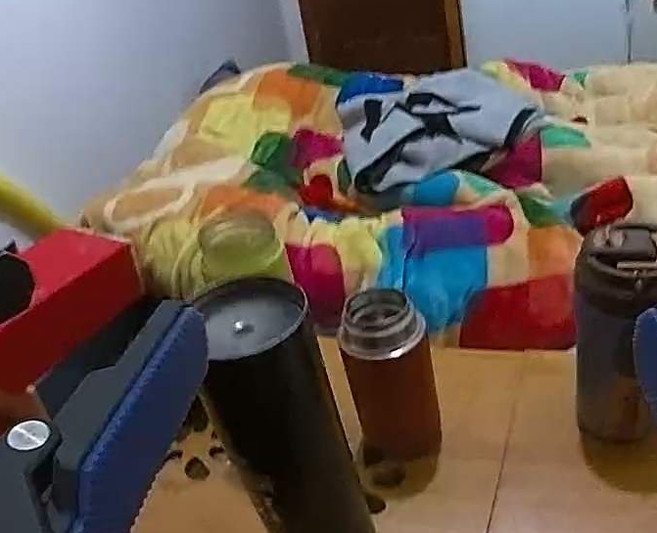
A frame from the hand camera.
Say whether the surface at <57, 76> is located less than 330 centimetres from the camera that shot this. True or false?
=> True.
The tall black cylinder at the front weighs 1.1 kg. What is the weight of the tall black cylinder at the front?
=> The tall black cylinder weighs 1.1 kg.
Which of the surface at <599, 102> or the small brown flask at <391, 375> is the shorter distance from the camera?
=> The small brown flask at <391, 375>.
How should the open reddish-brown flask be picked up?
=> Grip its sides and keep it upright.
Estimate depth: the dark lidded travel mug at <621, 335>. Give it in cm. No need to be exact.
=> Around 35 centimetres.
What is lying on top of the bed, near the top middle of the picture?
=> It is a crumpled grey piece of cloth with black star shapes on it.
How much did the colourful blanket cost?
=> Can't tell from the photo.
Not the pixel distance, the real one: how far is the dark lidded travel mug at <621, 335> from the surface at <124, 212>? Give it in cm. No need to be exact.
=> Around 75 centimetres.
